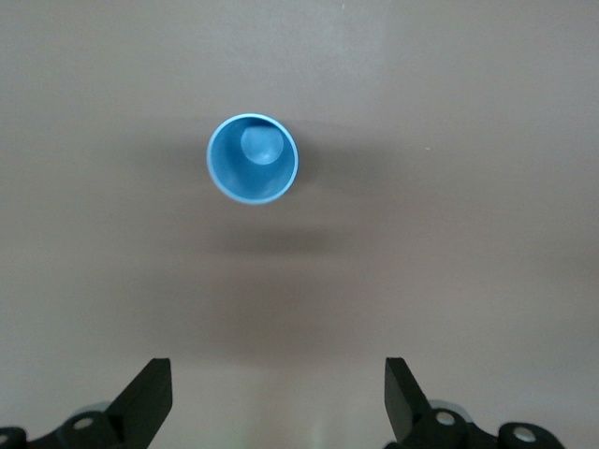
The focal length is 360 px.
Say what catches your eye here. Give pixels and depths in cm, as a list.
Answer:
- upright small light-blue plastic cup (251,157): 41.0 cm

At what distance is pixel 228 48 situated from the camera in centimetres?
36.4

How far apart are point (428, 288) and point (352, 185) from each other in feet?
0.584

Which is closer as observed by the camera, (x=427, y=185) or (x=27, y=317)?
(x=427, y=185)

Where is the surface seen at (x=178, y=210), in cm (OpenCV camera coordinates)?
(-14.7, -2.2, 42.8)

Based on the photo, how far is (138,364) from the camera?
0.517 meters

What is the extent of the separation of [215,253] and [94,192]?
15.6cm

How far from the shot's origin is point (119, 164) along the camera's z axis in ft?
1.333

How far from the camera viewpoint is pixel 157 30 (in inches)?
14.02

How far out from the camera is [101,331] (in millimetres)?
494

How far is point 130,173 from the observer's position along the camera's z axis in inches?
16.19

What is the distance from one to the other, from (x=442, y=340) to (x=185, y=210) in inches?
15.43

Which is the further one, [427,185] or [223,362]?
[223,362]

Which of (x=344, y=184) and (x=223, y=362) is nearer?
(x=344, y=184)

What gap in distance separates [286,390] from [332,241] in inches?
9.95

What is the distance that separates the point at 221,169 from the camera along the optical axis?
0.347 m

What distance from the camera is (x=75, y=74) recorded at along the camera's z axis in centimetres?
36.7

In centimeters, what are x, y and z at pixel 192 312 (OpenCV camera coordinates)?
(-14.8, 11.3, 48.5)
